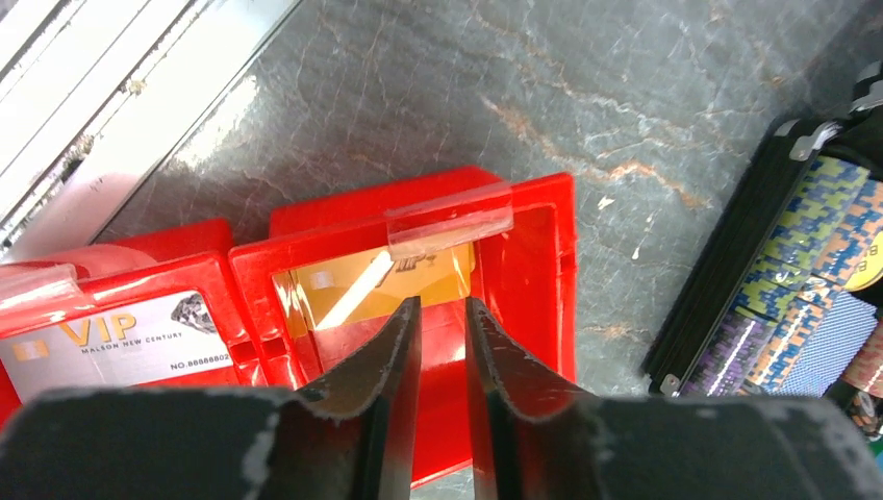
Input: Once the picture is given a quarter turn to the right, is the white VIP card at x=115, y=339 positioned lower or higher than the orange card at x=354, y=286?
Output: higher
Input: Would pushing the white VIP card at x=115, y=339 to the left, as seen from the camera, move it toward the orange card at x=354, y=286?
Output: no
